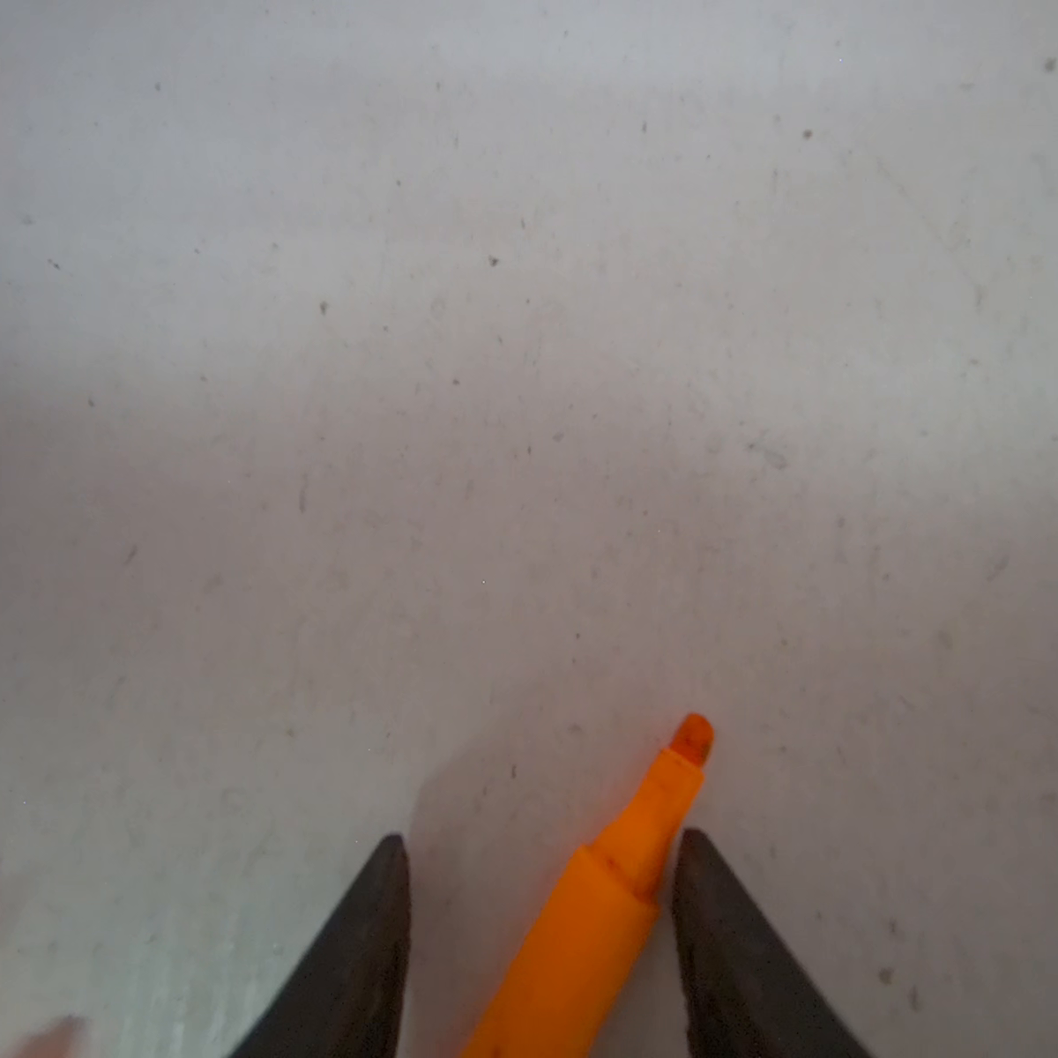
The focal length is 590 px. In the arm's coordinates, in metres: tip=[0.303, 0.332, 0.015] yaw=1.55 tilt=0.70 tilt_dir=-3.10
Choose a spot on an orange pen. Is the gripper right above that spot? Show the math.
Orange pen: at (599, 924)
Spot straight below the gripper: (543, 853)
Error right in the image ≈ 0.009 m
Error up in the image ≈ -0.007 m
Image right, in the arm's axes = (cos(yaw), sin(yaw)) = (cos(1.55), sin(1.55)) = (0.021, 1.000)
Image up, in the arm's axes = (-sin(yaw), cos(yaw)) = (-1.000, 0.021)
Move = error right · image right + error up · image up = 0.009 · (0.021, 1.000) + (-0.007) · (-1.000, 0.021) = (0.007, 0.009) m
Goal = tip + move = (0.303, 0.332) + (0.007, 0.009) = (0.310, 0.341) m
Distance to move = √(0.007² + 0.009²) = 0.011 m
Lined up (within 0.02 m)? 0.011 < 0.02, so yes
